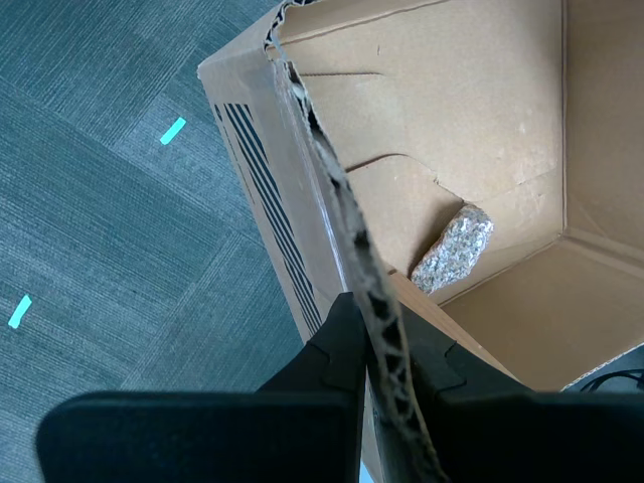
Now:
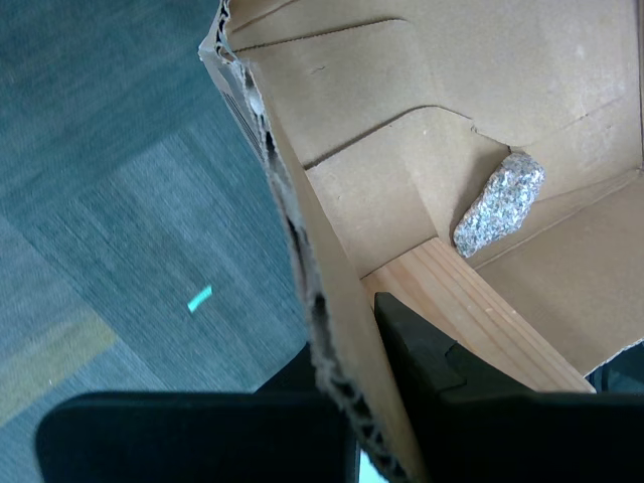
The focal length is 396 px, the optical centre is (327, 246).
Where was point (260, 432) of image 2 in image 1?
on the gripper
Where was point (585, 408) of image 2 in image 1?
on the gripper
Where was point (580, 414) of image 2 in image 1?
on the gripper
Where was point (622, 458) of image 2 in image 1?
on the gripper
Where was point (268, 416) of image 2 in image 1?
on the gripper
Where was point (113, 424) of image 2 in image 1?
on the gripper
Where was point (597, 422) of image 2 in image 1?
on the gripper
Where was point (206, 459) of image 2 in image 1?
on the gripper
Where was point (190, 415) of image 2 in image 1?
on the gripper
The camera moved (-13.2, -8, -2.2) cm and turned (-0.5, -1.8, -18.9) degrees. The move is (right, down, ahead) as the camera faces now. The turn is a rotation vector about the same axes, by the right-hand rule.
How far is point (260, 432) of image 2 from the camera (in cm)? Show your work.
In image 1: it moves with the camera, so can't triangulate
Estimated depth ≈ 3.4 cm
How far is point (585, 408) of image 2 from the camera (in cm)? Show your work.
In image 1: it moves with the camera, so can't triangulate
Estimated depth ≈ 3.4 cm
